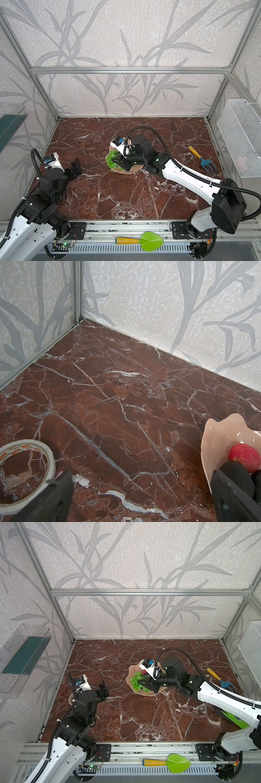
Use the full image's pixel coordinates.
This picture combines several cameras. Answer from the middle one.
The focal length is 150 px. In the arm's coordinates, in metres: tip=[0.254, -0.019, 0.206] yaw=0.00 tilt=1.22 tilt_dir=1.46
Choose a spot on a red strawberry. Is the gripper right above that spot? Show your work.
Red strawberry: at (244, 453)
Where the gripper would land: (100, 518)
Offset right in the picture ≈ 0.275 m
Offset up in the picture ≈ 0.100 m
Picture right, in the arm's axes = (cos(yaw), sin(yaw)) = (cos(0.00), sin(0.00)) = (1.000, 0.000)
Picture up, in the arm's axes = (-sin(yaw), cos(yaw)) = (0.000, 1.000)
Move = offset right × picture right + offset up × picture up = 0.275 × (1.000, 0.000) + 0.100 × (0.000, 1.000) = (0.275, 0.100) m
Goal = tip + move = (0.254, -0.019) + (0.275, 0.100) = (0.529, 0.081) m
Distance to move = √(0.275² + 0.100²) = 0.293 m
Lined up (within 0.02 m)? 0.293 ≥ 0.02, so no
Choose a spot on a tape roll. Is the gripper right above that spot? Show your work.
Tape roll: at (15, 474)
Where the gripper would land: (100, 518)
Offset right in the picture ≈ -0.140 m
Offset up in the picture ≈ 0.048 m
Picture right, in the arm's axes = (cos(yaw), sin(yaw)) = (cos(0.00), sin(0.00)) = (1.000, 0.000)
Picture up, in the arm's axes = (-sin(yaw), cos(yaw)) = (0.000, 1.000)
Move = offset right × picture right + offset up × picture up = -0.140 × (1.000, 0.000) + 0.048 × (0.000, 1.000) = (-0.140, 0.048) m
Goal = tip + move = (0.254, -0.019) + (-0.140, 0.048) = (0.114, 0.029) m
Distance to move = √((-0.140)² + 0.048²) = 0.148 m
Lined up (within 0.02 m)? 0.148 ≥ 0.02, so no
